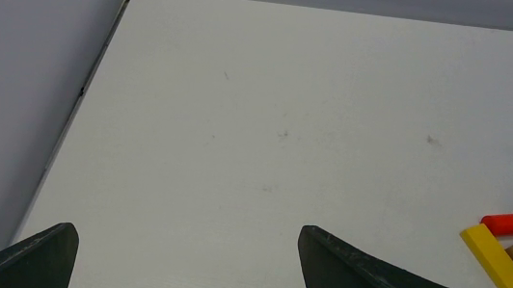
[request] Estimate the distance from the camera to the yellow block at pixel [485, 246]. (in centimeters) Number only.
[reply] 40.3
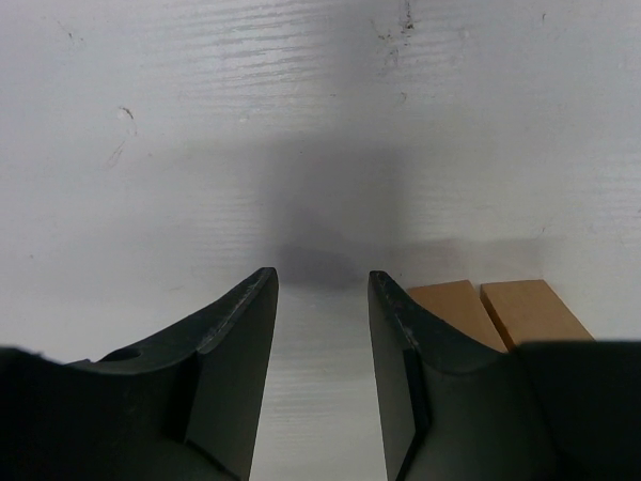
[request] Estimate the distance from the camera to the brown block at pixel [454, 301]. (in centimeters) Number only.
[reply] 14.7
